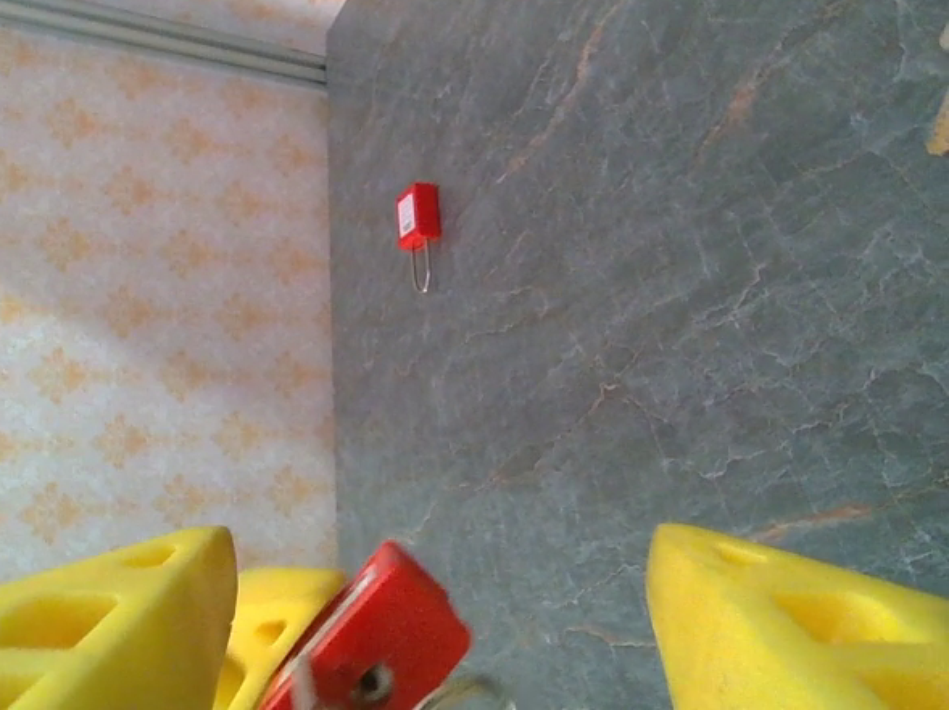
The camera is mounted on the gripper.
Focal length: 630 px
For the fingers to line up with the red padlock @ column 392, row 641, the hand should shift 9mm to the left.
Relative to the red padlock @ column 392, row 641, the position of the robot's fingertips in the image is higher.
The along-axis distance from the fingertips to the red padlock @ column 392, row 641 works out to 7mm.
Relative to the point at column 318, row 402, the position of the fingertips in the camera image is lower.
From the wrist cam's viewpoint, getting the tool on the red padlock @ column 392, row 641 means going down.
